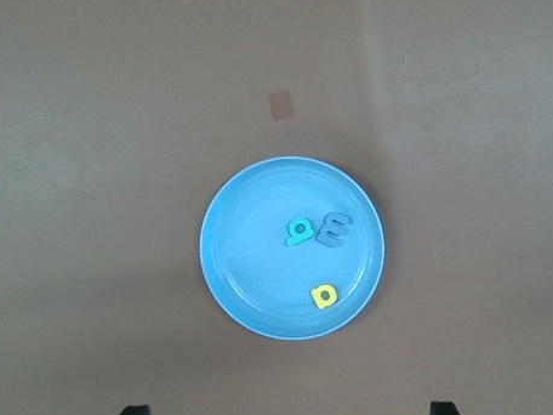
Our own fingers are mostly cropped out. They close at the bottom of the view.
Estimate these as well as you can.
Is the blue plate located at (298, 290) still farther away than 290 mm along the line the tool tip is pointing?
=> Yes.
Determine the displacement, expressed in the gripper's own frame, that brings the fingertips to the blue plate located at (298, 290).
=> 17 mm left; 32 mm down; 362 mm forward.
